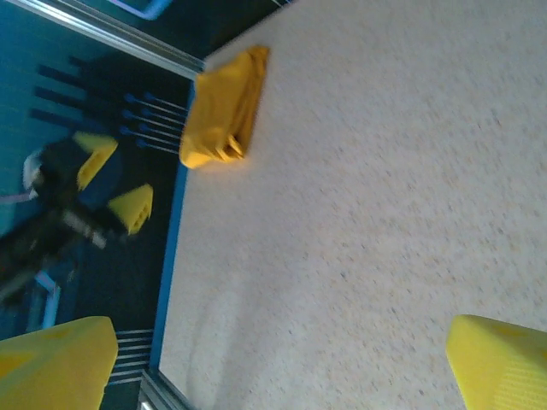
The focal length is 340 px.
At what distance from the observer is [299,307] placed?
17.03 inches

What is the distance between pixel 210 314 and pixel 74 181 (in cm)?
34.7

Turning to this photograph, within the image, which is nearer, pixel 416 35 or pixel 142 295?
pixel 416 35

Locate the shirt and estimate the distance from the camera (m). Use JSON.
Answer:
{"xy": [222, 107], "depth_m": 0.601}

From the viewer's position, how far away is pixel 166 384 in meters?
0.69

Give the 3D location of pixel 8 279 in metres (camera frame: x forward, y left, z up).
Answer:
(0.342, 0.275, -0.074)

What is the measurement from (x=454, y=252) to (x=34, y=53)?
77.5 centimetres

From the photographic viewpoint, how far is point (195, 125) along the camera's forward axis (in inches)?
25.48

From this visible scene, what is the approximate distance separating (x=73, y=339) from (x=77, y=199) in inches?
12.36

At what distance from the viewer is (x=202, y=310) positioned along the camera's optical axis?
61.6cm

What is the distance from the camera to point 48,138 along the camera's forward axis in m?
0.65

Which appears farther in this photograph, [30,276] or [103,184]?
[103,184]

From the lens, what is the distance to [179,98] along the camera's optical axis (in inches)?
32.10

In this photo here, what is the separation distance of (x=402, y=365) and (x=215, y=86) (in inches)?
21.48

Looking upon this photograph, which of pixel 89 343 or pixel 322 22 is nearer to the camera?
pixel 89 343

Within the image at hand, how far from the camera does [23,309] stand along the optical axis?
2.088 ft

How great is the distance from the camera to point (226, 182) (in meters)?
0.62

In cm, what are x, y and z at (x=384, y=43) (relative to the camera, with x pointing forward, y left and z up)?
(39.3, -12.9, 19.6)
